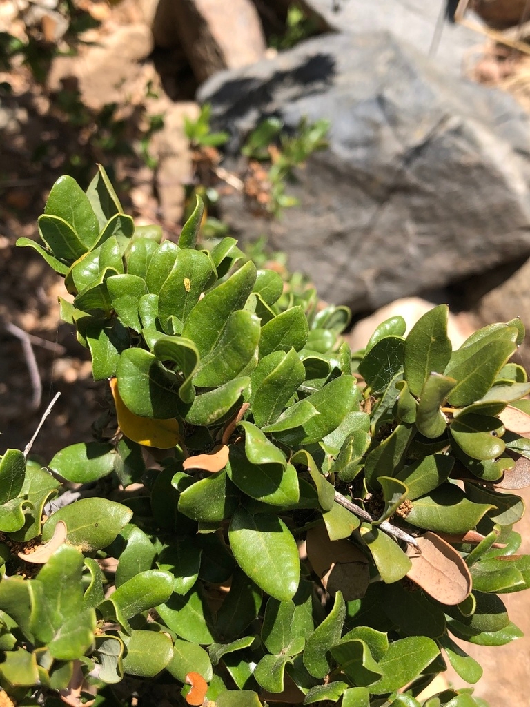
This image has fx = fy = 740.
Length of the yellow leaf near [145, 424] (longest side), in cm? 3.4cm
Length of the brown dried leaf near [337, 564] (longest side), in cm? 3.4cm
Length of the green leaf near [218, 309] (longest side), in cm? 3.5cm
Does the brown dried leaf near [337, 564] have a width larger than 0.9cm? Return a boolean. true
How much distance lies between the green leaf near [218, 309] and the small dry stick near [371, 520], point to point, in cm? 9.9cm
